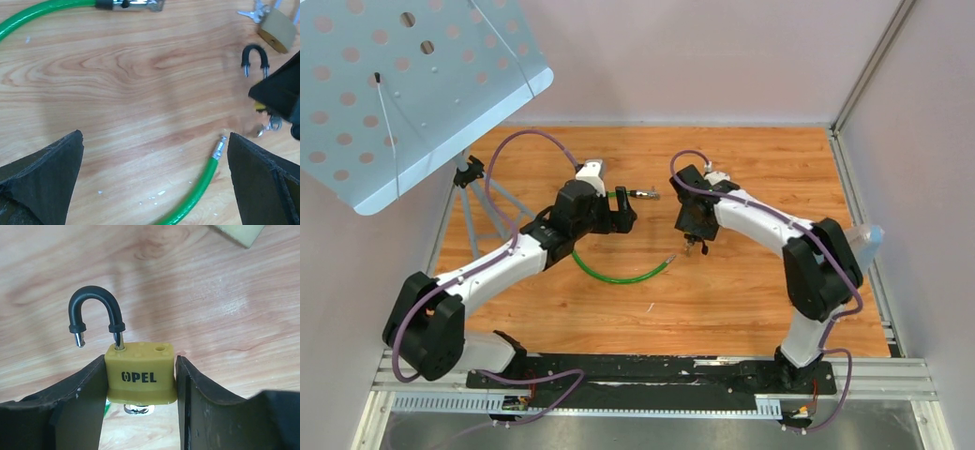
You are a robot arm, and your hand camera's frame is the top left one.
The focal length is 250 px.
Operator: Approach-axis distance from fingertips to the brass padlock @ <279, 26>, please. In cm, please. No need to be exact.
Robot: 24 centimeters
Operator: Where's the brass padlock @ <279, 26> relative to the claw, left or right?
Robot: right
